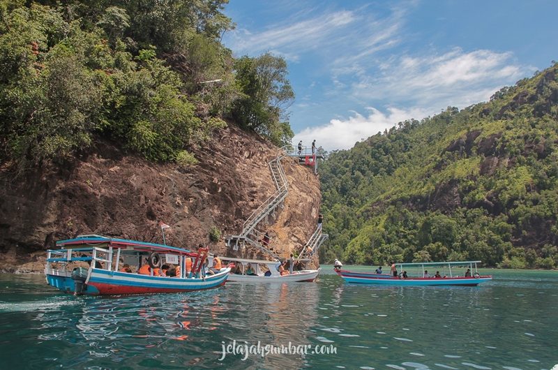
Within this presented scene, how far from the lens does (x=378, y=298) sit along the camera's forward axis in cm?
2512

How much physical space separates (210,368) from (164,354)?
55.7 inches

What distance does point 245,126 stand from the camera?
4800 centimetres

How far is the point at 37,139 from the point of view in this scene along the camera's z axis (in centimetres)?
2627

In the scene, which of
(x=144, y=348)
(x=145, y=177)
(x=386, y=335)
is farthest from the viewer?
(x=145, y=177)

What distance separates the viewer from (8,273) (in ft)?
83.7

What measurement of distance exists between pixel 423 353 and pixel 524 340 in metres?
4.66

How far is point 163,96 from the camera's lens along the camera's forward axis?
111 feet

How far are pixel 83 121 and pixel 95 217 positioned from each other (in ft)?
21.2

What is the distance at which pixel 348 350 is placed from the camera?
10.7m

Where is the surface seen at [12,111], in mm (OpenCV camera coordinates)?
(-16515, -4555, 25766)

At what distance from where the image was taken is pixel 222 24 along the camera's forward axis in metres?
52.4

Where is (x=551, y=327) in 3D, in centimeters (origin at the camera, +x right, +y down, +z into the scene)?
(1027, 538, 1569)

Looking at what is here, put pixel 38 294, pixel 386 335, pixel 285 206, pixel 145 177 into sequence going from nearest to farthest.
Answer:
pixel 386 335 → pixel 38 294 → pixel 145 177 → pixel 285 206

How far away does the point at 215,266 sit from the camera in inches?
1200

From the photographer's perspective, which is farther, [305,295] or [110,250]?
[305,295]

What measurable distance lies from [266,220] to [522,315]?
2533cm

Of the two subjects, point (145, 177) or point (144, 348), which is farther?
point (145, 177)

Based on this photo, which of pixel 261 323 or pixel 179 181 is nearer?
pixel 261 323

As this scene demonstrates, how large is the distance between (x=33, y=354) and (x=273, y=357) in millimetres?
5256

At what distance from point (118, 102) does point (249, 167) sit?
50.7 feet

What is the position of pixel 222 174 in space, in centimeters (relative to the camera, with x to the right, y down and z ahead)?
(-511, -98, 3784)

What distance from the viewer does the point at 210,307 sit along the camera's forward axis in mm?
17344
